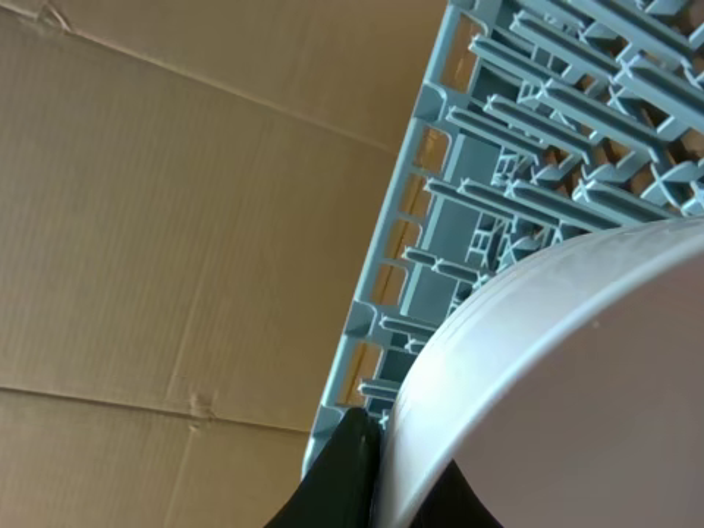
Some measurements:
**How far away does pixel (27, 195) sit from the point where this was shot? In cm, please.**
about 50.6 cm

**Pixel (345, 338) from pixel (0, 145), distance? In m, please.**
about 0.399 m

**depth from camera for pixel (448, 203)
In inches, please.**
about 15.9 in

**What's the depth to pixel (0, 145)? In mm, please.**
about 492 mm

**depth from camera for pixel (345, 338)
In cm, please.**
about 40.7 cm

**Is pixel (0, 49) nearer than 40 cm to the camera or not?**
nope

